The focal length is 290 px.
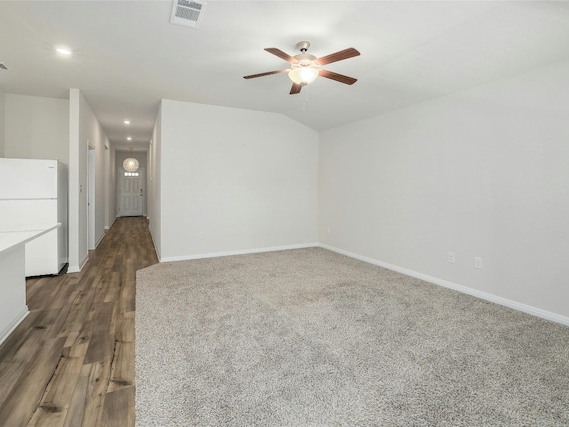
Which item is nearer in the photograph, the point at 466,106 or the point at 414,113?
the point at 466,106

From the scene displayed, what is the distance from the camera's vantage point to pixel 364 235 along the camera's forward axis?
509 cm

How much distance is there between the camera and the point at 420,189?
4.14 metres

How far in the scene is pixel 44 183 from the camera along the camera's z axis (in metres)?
3.87

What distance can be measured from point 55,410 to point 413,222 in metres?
4.21

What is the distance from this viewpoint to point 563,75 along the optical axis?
2.80m

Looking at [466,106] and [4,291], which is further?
[466,106]

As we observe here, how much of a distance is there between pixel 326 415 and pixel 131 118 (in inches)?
250

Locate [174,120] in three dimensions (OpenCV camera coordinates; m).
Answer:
(-1.84, -1.55, 4.80)

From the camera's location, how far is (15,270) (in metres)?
2.48

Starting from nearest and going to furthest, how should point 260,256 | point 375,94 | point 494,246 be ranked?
point 494,246, point 375,94, point 260,256

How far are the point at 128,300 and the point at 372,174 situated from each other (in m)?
3.97

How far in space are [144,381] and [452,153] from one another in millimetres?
3967

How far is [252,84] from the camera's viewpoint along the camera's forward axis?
13.5 feet

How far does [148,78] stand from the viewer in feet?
12.5

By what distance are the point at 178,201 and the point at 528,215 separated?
4.64 m

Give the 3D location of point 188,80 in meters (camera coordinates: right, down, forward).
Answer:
(-1.30, -1.79, 3.89)

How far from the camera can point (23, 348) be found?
2138 millimetres

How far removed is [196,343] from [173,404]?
2.16ft

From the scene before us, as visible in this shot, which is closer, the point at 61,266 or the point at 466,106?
the point at 466,106

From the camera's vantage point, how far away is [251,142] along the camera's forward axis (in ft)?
17.9

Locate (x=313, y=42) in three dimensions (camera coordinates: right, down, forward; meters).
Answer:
(0.28, -1.68, 2.88)

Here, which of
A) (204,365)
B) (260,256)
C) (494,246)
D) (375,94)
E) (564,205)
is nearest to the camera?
(204,365)
